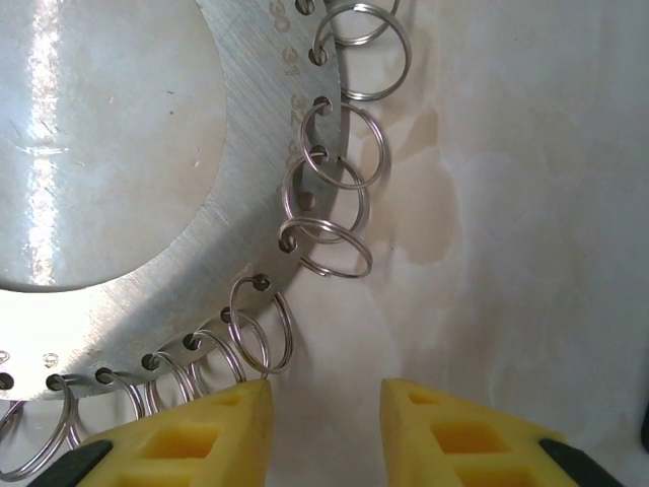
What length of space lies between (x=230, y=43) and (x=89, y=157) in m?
0.043

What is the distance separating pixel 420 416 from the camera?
0.234 feet

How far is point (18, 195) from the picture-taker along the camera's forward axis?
93mm

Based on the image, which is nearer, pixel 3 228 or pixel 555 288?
pixel 3 228

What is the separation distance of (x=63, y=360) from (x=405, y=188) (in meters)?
0.097

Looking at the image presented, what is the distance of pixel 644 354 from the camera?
0.395 feet

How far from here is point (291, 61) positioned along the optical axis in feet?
0.317

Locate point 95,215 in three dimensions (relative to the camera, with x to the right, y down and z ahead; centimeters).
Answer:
(-5.5, -0.8, 9.5)

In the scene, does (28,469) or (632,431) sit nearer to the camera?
(28,469)

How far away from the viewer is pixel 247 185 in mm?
99

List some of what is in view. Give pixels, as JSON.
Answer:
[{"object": "split ring", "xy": [335, 162]}]

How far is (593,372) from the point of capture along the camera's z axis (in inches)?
4.68

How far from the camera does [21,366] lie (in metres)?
0.097

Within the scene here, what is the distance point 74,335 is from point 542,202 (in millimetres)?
128

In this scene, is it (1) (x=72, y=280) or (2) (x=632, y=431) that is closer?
(1) (x=72, y=280)

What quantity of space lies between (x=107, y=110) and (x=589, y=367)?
150mm

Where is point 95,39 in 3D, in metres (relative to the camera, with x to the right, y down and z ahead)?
(-0.053, -0.048, 0.091)

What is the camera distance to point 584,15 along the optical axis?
0.105m
